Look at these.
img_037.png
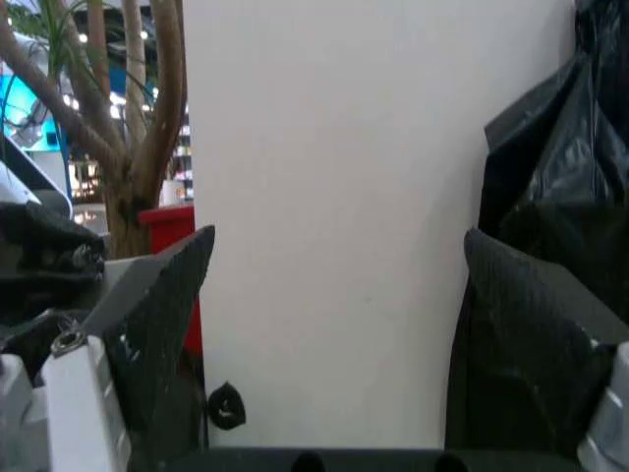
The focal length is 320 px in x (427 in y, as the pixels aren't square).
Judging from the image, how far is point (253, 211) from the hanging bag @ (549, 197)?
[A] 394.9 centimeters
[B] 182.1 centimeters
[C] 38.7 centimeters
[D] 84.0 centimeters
[C]
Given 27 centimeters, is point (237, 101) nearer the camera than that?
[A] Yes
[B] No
[B]
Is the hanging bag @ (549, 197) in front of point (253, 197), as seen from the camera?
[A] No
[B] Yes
[B]
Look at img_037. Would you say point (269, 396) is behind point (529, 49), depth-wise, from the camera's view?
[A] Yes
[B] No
[A]
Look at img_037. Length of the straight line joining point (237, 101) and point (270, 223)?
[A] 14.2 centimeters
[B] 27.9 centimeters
[A]
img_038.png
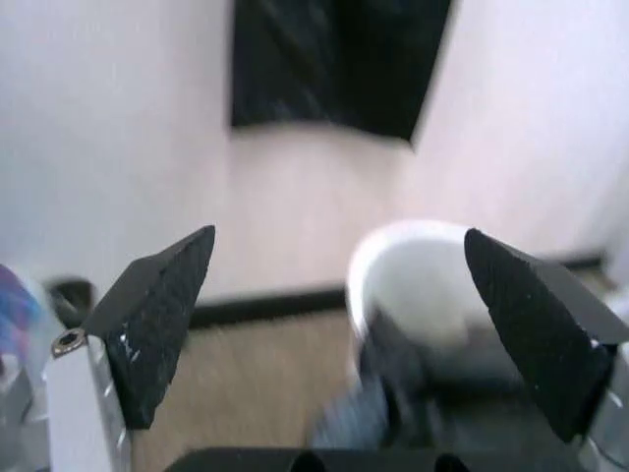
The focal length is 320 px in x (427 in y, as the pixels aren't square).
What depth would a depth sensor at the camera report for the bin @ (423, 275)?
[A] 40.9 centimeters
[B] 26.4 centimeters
[A]
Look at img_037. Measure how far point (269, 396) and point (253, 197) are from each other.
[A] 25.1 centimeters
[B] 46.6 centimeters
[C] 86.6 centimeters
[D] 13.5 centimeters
[A]
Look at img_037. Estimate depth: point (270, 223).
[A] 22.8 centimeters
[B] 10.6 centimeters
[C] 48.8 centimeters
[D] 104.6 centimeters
[C]
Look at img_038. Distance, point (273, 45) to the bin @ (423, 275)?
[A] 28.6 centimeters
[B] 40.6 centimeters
[A]
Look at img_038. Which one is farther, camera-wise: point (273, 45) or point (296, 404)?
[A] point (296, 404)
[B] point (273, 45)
[A]
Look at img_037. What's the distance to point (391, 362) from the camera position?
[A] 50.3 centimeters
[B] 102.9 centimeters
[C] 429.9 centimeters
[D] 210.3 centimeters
[A]
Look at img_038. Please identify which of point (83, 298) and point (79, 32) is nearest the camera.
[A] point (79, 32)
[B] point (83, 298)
[A]
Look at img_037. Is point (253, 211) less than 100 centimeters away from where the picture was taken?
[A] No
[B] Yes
[B]
